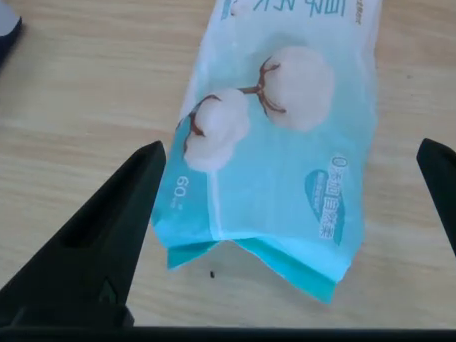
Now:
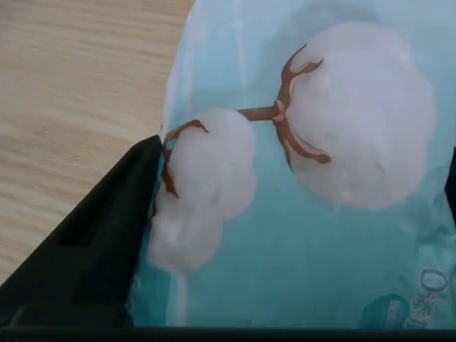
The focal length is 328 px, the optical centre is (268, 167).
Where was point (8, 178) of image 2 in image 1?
[71, 164]
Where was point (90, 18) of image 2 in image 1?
[117, 49]
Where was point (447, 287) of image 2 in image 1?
[348, 165]
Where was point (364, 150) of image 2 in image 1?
[304, 107]
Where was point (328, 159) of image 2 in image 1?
[285, 111]
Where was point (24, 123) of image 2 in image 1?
[77, 126]
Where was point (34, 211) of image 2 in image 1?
[95, 183]
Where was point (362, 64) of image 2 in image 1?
[300, 66]
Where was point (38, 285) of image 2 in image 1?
on the gripper
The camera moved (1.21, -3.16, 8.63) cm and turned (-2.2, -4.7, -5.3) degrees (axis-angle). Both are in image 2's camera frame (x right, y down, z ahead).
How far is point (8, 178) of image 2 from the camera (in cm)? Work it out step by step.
Same point in image 1: (71, 164)
Lens distortion: small
Without the rotation = (71, 164) rotated by (2.2, 4.7, 5.3) degrees = (107, 136)
Disparity in x = 107 - 8 = 99 px
Pixels from centre = 107 - 268 = -161 px
Depth = (focal length * move right - pixels from centre * move ahead) / disparity = (328 * 1.21 - (-161) * 8.63) / 99 = (396.88 - (-1389.43)) / 99 = 1786.31 / 99 = 18.0 cm
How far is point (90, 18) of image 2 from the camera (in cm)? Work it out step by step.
Same point in image 1: (117, 49)
Lens distortion: small
Without the rotation = (117, 49) rotated by (2.2, 4.7, 5.3) degrees = (158, 27)
Disparity in x = 158 - 90 = 68 px
Pixels from centre = 158 - 268 = -110 px
Depth = (focal length * move right - pixels from centre * move ahead) / disparity = (328 * 1.21 - (-110) * 8.63) / 68 = (396.88 - (-949.3)) / 68 = 1346.18 / 68 = 19.8 cm
